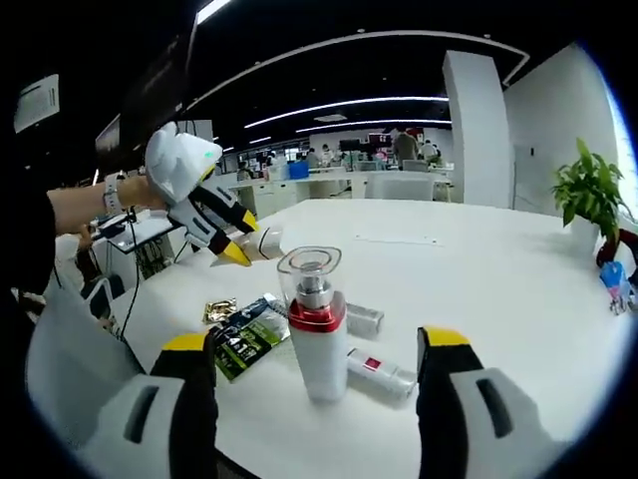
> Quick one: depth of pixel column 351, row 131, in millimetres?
The depth of pixel column 351, row 131 is 4870 mm.
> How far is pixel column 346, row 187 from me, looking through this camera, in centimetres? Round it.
Pixel column 346, row 187 sits 440 cm from the camera.
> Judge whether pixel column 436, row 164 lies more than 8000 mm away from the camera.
No
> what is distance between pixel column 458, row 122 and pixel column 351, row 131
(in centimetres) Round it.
The estimated distance from pixel column 351, row 131 to pixel column 458, row 122 is 344 cm.
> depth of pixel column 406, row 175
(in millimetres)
Looking through the camera, pixel column 406, row 175 is about 1159 mm away.
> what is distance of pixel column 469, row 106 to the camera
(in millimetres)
The depth of pixel column 469, row 106 is 1572 mm.
